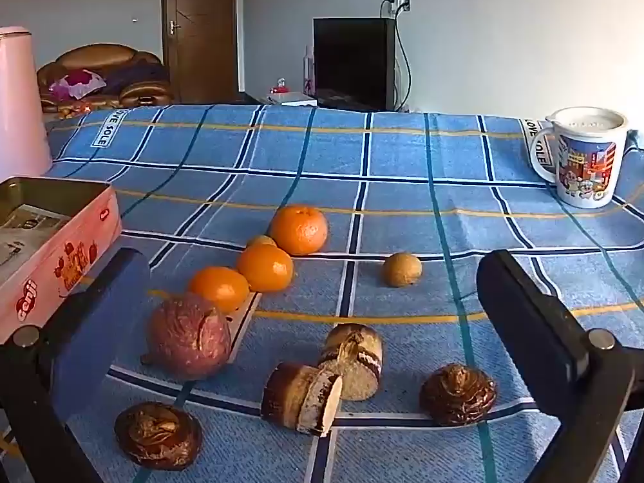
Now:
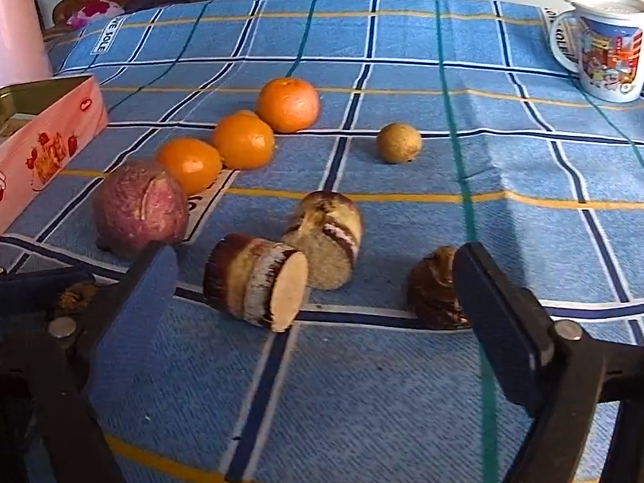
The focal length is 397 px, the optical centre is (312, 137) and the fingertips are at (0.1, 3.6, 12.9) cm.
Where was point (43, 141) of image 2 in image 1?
[68, 250]
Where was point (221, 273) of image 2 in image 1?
[278, 396]
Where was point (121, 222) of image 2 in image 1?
[179, 351]
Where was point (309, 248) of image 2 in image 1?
[344, 372]
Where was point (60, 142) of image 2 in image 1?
[82, 251]
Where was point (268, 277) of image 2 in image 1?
[320, 399]
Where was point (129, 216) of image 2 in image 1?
[187, 346]
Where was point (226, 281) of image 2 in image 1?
[283, 402]
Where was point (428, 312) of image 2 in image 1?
[440, 414]
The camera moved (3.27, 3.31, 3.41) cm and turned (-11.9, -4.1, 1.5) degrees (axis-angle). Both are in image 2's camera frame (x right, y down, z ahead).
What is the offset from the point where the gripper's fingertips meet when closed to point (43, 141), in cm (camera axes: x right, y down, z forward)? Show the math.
In image 1: (68, 250)
Lens distortion: too large to triangulate
Depth ≈ 24.2 cm
Right of the camera ≈ -19.8 cm
Down from the camera ≈ 0.3 cm
From the fingertips = (right, down, depth) - fingertips = (-19.8, 0.3, 24.2) - (0.1, 3.6, 12.9) = (-19.9, -3.3, 11.3) cm
Between the fingers? no
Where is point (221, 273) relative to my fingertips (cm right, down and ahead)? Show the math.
In image 1: (278, 396)
Lens distortion: noticeable, but triangulation still works here
Corrected for the turn = (278, 396) rotated by (11.9, 4.1, -1.5) degrees = (314, 291)
Parallax in x = 314 - 221 = 93 px
Pixels from centre = 314 - 312 = 2 px
Depth = (focal length × move right - pixels from centre × move ahead) / parallax = (397 × 3.27 - 2 × 3.41) / 93 = (1298.19 - 6.82) / 93 = 1291.37 / 93 = 13.9 cm
Right of the camera ≈ -3.4 cm
Down from the camera ≈ 5.1 cm
From the fingertips = (right, down, depth) - fingertips = (-3.4, 5.1, 13.9) - (0.1, 3.6, 12.9) = (-3.5, 1.5, 1.0) cm
Between the fingers? maybe
